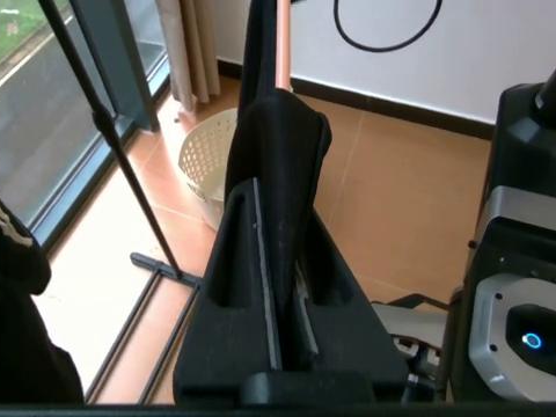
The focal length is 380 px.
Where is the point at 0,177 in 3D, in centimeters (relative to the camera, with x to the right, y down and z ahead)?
(-93.4, -10.4, 116.7)

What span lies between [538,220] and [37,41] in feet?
4.425

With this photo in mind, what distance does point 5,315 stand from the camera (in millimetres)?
406

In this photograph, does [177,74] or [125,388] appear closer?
[125,388]

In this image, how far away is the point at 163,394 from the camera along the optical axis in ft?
3.574

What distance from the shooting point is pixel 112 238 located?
1.368 metres

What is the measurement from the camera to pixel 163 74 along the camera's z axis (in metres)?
1.715

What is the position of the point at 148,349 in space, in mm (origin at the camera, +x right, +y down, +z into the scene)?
(-413, 449, 1159)

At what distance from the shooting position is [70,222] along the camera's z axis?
1.400 metres

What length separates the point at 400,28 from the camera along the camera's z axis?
1.414 meters

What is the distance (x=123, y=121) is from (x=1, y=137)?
54.5 centimetres

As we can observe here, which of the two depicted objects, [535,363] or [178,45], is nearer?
[535,363]

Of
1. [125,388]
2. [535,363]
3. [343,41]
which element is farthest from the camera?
[343,41]

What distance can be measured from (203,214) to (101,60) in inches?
27.76

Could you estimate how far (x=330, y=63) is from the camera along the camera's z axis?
1.618m

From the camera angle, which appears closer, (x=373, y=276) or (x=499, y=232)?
(x=499, y=232)

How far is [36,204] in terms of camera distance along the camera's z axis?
1338 mm

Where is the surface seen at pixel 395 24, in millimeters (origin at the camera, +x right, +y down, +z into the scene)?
(422, -668, 1410)

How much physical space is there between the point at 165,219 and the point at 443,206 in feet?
3.463

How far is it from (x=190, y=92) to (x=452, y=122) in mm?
1110

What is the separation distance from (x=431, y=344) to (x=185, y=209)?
0.940 m

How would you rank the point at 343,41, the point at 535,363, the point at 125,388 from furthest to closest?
the point at 343,41, the point at 125,388, the point at 535,363

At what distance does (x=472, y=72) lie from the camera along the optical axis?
1.456 meters
